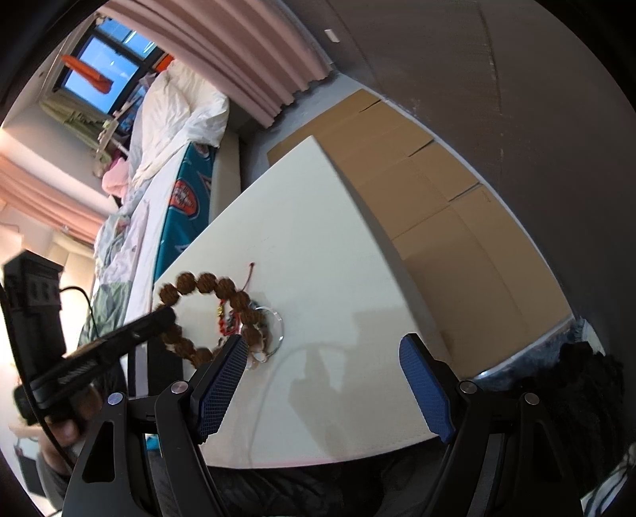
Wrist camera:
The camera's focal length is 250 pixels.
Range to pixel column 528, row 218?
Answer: That's 43.9 centimetres.
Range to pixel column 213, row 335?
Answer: That's 27.9 centimetres.
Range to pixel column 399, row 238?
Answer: That's 68.7 centimetres.
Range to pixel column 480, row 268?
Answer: That's 52.8 centimetres.
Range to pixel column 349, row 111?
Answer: That's 103.9 centimetres.
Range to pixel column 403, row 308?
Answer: That's 16.5 centimetres.
